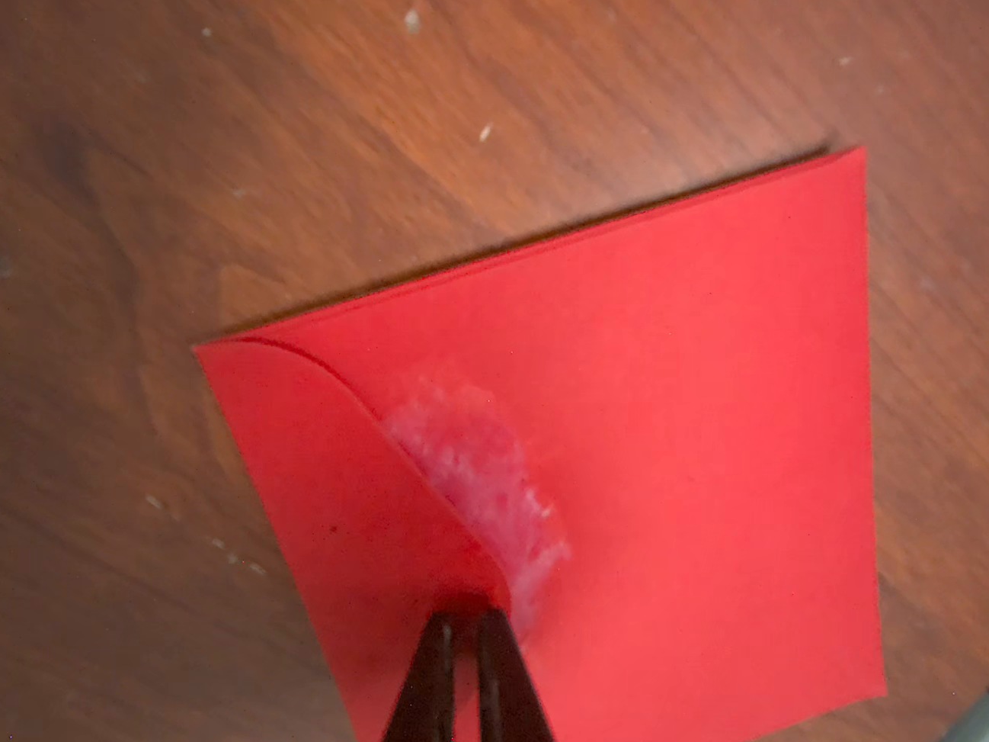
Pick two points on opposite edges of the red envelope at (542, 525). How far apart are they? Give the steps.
Real size ≈ 10.9 cm
Edge pixels: (303, 599), (870, 426)
Size in the image = √((870 - 303)² + (599 - 426)²) = 593 px
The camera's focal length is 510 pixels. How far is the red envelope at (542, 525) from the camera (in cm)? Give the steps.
Distance from the camera = focal length · real size / size in the image = 510 · 10.9 / 593 = 9.4 cm
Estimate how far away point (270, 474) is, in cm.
8.5
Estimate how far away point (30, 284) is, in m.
0.078
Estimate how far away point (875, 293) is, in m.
0.094
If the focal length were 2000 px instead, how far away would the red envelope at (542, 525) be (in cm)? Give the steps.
Distance from the camera = focal length · real size / size in the image = 2000 · 10.9 / 593 = 36.8 cm
